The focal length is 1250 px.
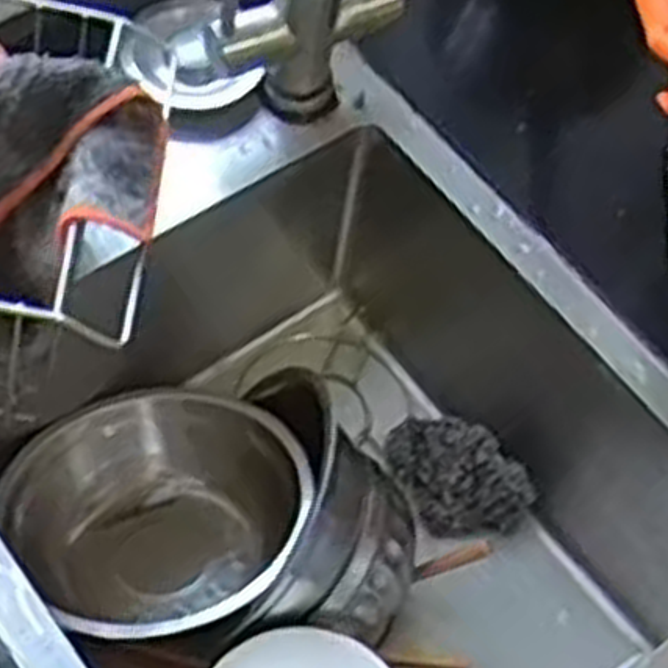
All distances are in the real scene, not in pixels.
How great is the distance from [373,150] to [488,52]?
0.481 feet

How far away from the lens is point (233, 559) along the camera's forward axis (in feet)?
2.425

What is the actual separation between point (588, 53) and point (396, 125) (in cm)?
14.1

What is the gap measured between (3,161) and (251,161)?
0.185m

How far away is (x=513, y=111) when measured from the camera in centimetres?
84.4

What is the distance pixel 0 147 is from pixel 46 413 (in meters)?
0.294

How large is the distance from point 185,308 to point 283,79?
0.197 meters

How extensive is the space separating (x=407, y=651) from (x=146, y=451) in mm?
201

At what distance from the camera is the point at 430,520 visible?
795mm

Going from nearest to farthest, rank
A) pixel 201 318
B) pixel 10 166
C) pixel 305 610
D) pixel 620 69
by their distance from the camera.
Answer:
pixel 10 166, pixel 305 610, pixel 620 69, pixel 201 318

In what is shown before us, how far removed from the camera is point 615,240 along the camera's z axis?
2.269ft

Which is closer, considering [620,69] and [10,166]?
[10,166]

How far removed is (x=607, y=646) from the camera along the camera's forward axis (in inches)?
30.03

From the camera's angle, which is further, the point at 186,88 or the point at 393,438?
the point at 393,438

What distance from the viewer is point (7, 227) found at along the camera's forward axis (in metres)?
0.581

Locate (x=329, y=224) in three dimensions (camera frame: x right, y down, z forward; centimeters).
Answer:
(-0.3, -7.3, 84.0)

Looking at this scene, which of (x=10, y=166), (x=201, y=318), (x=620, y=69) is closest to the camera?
(x=10, y=166)

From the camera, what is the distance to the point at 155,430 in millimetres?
724

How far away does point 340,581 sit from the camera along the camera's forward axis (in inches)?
27.31

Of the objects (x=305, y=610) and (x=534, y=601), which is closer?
(x=305, y=610)

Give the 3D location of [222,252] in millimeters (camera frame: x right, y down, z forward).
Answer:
(-75, -55, 842)

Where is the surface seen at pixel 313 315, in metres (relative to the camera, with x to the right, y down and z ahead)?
(-0.015, -0.014, 0.903)

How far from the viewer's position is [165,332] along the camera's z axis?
2.761 ft
